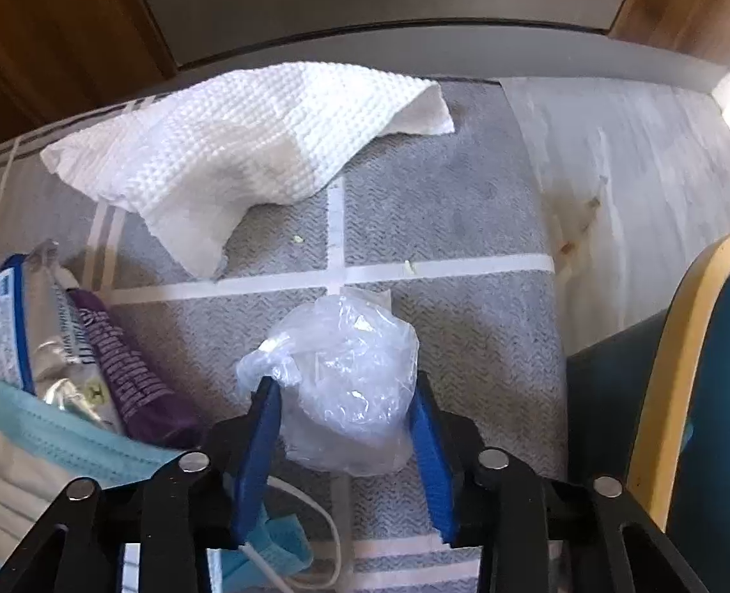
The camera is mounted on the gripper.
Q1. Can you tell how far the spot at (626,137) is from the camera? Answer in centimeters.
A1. 47.5

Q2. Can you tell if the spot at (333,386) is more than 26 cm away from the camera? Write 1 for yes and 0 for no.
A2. 0

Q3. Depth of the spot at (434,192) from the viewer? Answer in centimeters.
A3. 17.3

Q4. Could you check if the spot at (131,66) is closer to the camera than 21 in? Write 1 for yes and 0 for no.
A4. 1

